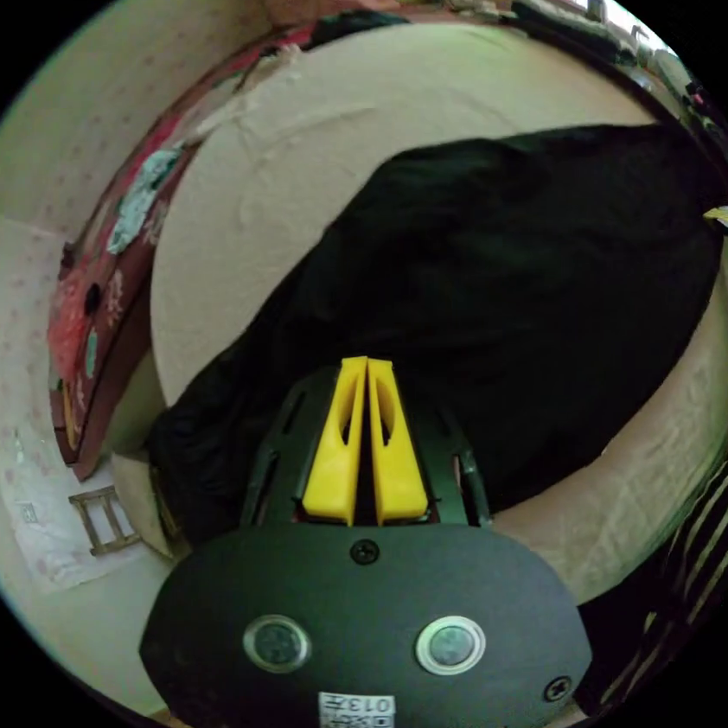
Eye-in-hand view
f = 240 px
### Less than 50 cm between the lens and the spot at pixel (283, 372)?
Yes

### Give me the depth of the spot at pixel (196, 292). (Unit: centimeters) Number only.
27.7

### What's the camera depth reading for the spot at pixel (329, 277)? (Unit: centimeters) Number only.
19.7

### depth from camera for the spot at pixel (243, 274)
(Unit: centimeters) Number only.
25.4

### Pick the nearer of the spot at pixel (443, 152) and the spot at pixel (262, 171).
spot at pixel (443, 152)

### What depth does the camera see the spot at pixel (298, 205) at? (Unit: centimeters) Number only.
23.9

